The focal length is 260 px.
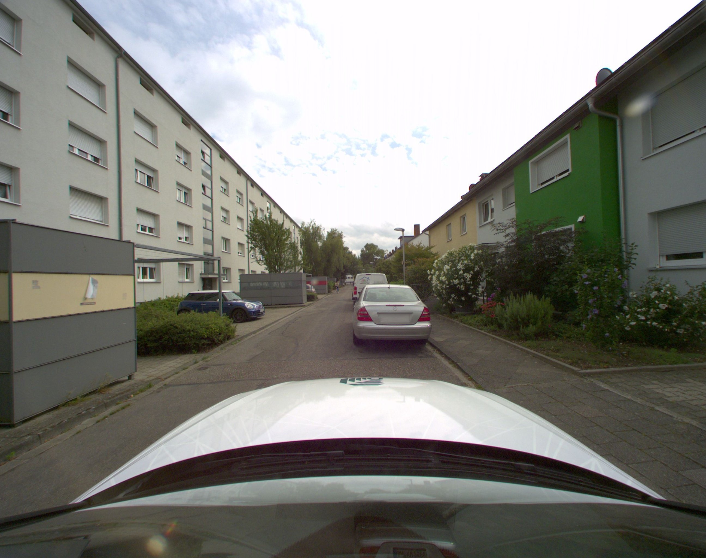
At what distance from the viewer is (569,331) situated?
5713 mm

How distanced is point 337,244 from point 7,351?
46.0 m

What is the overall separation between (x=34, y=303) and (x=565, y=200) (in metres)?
11.5

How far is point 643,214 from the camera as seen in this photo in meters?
6.37

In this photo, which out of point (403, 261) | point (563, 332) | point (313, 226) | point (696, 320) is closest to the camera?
point (696, 320)

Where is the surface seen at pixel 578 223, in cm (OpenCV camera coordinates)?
(635, -153, 759)

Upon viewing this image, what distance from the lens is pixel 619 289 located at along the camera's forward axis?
5648mm

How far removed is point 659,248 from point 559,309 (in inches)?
98.8

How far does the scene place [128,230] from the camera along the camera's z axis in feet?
46.6

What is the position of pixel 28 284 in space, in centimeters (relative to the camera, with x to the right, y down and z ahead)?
(-380, 8, 305)

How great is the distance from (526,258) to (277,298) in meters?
15.6

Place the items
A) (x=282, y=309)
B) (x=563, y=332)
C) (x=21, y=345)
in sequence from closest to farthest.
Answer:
(x=21, y=345)
(x=563, y=332)
(x=282, y=309)

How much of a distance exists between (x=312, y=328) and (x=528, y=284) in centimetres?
663

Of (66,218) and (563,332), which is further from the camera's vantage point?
(66,218)

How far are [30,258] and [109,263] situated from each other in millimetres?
999

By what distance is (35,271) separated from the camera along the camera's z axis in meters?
3.10

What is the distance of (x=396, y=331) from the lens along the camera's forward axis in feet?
17.9

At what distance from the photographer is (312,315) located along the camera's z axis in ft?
41.0

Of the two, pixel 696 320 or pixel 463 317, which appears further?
pixel 463 317

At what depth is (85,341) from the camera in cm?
367

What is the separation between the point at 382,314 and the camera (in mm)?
5556

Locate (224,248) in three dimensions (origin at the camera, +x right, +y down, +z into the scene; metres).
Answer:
(-12.85, -2.72, 25.37)

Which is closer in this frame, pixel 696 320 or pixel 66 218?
pixel 696 320
